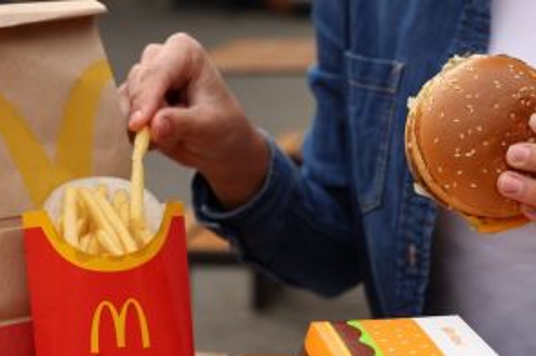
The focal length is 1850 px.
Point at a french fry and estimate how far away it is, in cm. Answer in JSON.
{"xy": [138, 178], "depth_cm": 112.9}
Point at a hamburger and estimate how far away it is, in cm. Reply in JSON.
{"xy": [476, 133], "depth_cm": 114.5}
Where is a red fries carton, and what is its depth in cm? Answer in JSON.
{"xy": [111, 318], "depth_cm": 109.9}
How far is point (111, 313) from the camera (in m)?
1.098
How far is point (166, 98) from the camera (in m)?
1.243
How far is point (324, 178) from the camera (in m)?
1.504
